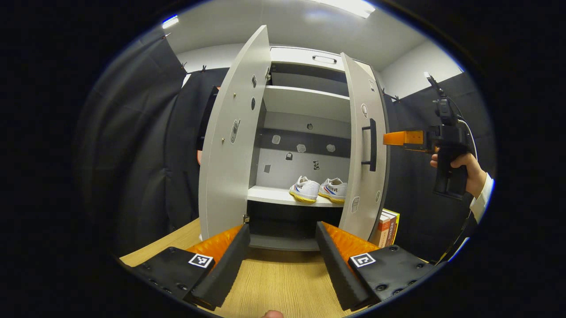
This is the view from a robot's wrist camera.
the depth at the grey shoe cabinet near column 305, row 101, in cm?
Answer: 57.6 centimetres, roughly.
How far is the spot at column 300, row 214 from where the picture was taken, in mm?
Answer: I'd say 789 millimetres.
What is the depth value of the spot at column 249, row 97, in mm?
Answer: Depth: 320 millimetres.
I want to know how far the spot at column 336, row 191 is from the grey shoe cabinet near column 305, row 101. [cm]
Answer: It's about 44.4 centimetres.
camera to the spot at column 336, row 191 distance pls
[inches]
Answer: It's roughly 16.8 inches from the lens.
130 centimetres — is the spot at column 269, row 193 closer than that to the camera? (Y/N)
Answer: Y
